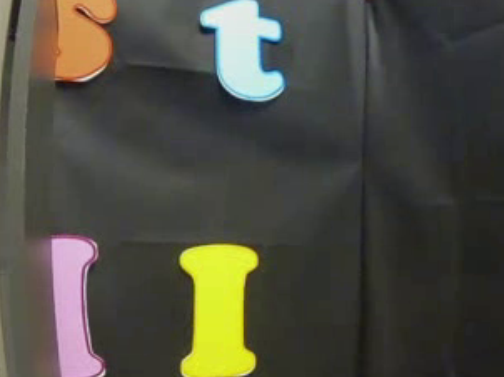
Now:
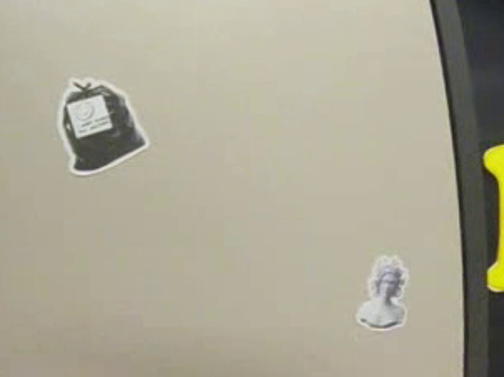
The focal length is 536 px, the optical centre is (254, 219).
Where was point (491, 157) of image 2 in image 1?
[186, 256]
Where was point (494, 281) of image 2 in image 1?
[189, 370]
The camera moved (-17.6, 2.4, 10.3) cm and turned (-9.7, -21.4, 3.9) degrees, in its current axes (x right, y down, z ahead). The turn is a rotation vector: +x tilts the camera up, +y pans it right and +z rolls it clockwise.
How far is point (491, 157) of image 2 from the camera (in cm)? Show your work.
Same point in image 1: (186, 256)
Lens distortion: too large to triangulate
Depth by eye ≈ 90.1 cm
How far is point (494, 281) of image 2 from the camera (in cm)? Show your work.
Same point in image 1: (189, 370)
Lens distortion: too large to triangulate
Depth by eye ≈ 92.8 cm
